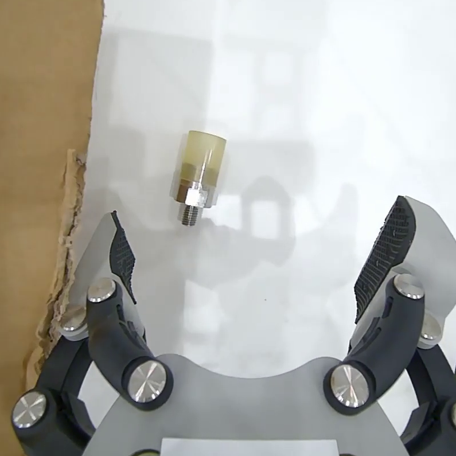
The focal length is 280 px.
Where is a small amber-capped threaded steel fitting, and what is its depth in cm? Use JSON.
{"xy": [198, 175], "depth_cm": 17.6}
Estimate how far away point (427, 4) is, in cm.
18.4
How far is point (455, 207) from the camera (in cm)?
19.1
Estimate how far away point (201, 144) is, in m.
0.176
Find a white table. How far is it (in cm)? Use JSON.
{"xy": [308, 15], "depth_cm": 18.5}
